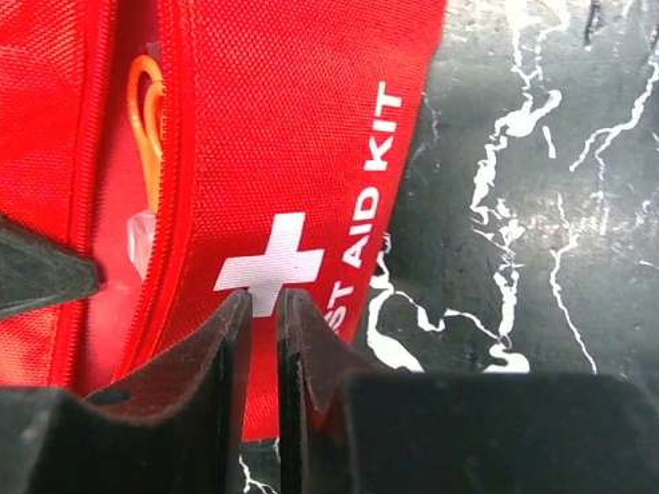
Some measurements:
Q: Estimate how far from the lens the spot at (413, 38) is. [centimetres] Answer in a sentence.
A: From the viewpoint of this photo, the spot at (413, 38) is 16.0 centimetres away.
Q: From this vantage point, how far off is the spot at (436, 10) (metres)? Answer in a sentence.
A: The spot at (436, 10) sits 0.167 metres from the camera.
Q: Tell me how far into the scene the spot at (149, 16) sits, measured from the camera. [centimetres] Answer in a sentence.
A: The spot at (149, 16) appears at a camera distance of 13.4 centimetres.
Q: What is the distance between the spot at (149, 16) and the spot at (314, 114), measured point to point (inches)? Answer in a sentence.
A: In the real scene, the spot at (149, 16) and the spot at (314, 114) are separated by 2.0 inches, point to point.
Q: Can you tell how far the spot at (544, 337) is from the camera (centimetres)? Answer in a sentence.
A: In camera coordinates, the spot at (544, 337) has a depth of 21.0 centimetres.
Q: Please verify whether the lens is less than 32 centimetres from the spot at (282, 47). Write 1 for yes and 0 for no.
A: 1
